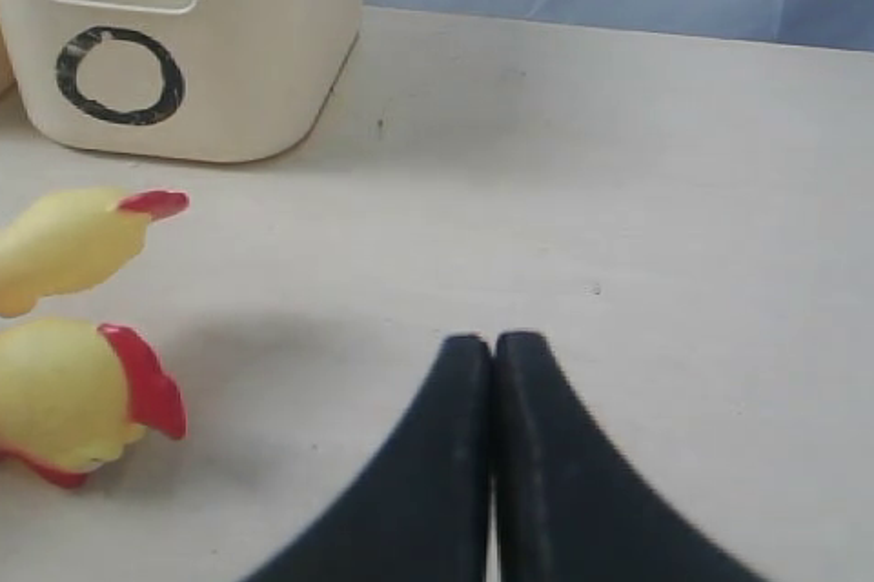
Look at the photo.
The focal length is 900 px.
Is the small rubber chicken at (62, 391) inside 96 millimeters of the manipulator's finger tips? Reply YES or NO. NO
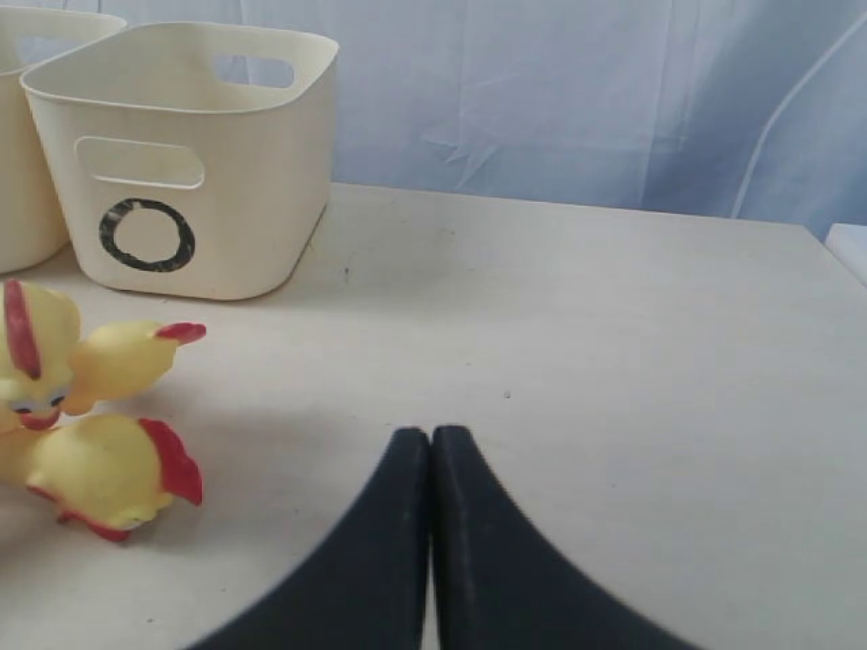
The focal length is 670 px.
Is the small rubber chicken at (110, 470) inside 110 millimeters of the manipulator's finger tips? Reply YES or NO. NO
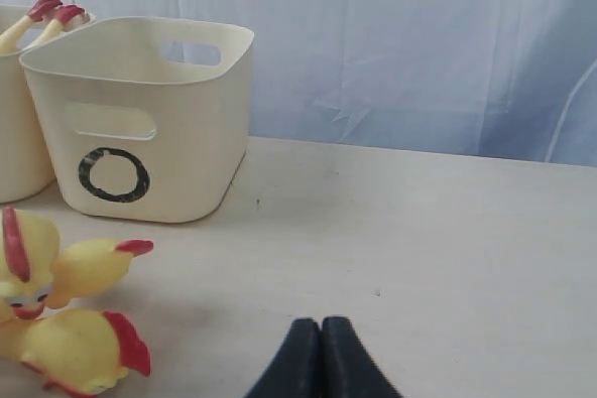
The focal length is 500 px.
Is the small rubber chicken at (82, 350) inside 300 millimeters of the manipulator's finger tips? Reply YES or NO. YES
